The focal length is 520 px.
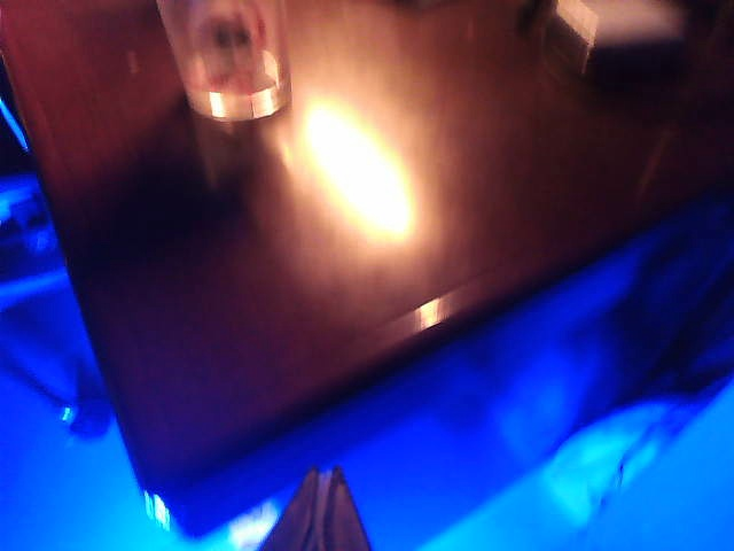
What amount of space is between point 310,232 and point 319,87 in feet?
0.522

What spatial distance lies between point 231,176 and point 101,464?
84.9cm

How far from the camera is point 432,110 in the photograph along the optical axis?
1.189ft

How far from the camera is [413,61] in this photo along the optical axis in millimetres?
414

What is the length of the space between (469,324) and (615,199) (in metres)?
0.128

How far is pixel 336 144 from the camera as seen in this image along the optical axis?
33.3 centimetres

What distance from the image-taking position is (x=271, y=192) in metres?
0.298

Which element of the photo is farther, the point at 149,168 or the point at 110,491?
the point at 110,491

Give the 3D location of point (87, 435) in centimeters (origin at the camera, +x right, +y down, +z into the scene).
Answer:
(-53.2, 30.1, 97.5)

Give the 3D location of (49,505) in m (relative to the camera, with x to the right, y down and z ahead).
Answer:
(-0.558, 0.399, 0.899)

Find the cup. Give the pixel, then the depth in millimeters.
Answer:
(224, 59), 326 millimeters

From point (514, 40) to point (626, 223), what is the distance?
0.231 m

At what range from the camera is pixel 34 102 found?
368mm

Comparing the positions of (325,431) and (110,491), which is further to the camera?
(110,491)

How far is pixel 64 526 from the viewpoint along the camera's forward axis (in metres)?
0.879

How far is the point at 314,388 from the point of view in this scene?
0.208 metres

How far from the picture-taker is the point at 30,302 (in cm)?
115.7

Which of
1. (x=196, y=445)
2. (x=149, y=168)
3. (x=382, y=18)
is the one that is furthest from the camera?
(x=382, y=18)
